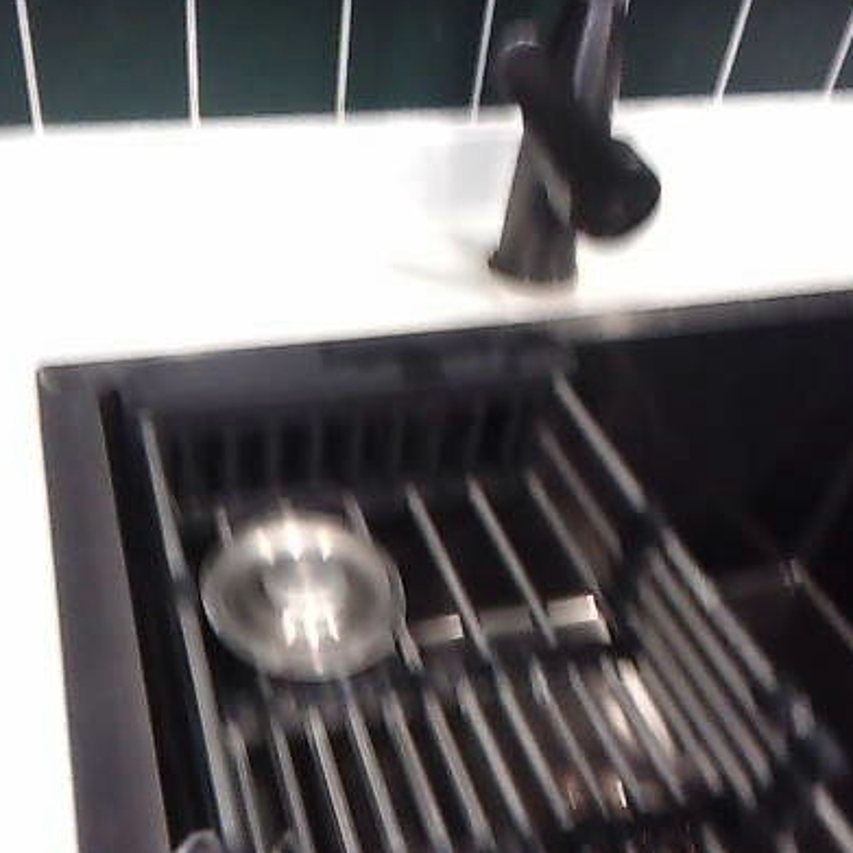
The range from the camera to the faucet is 16.3 in.
Measured across, the round shiny metal strainer comes to 3.4 in.
Of the sink and the round shiny metal strainer, the camera is farther from the round shiny metal strainer.
